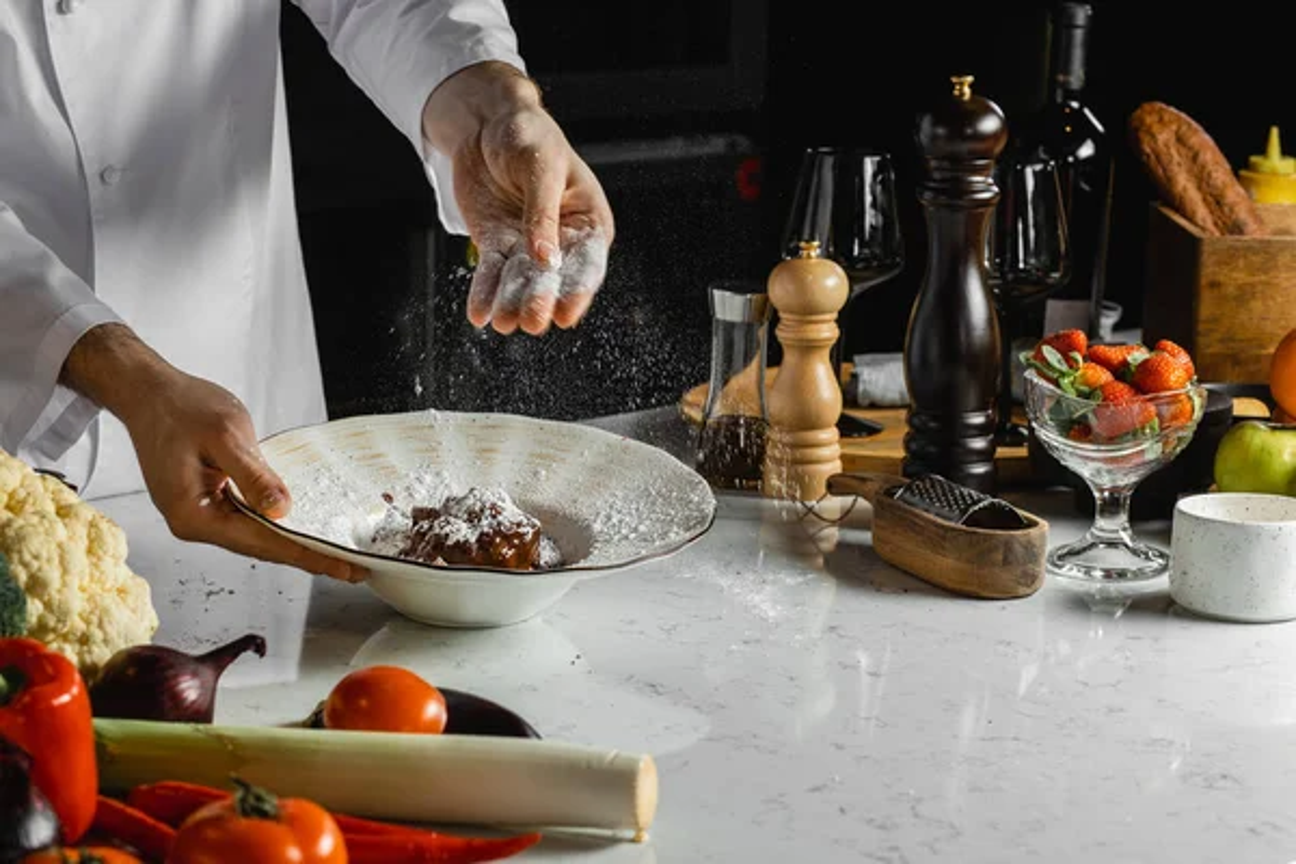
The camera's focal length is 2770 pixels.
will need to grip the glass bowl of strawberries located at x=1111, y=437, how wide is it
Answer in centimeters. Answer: 9.8 cm.
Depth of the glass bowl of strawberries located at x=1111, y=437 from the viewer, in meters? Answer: 1.752 m.
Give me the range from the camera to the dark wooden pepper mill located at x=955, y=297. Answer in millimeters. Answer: 1871 mm.
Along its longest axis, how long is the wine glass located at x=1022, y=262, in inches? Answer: 8.2 in.
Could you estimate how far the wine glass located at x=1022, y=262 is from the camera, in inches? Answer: 78.8 in.
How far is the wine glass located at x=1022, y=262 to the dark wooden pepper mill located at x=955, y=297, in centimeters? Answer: 14.8 cm.
